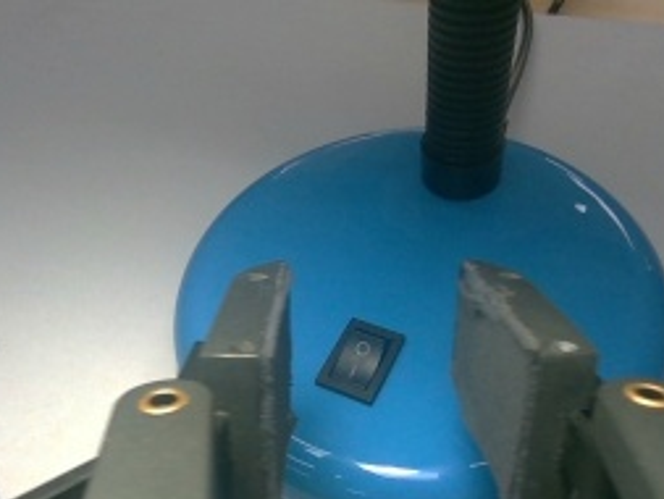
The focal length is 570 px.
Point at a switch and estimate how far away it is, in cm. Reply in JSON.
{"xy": [355, 374], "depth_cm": 13.8}
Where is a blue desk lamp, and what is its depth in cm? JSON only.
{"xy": [397, 203], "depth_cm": 17.3}
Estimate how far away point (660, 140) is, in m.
0.219
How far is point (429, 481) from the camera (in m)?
0.125
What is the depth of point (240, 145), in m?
0.241
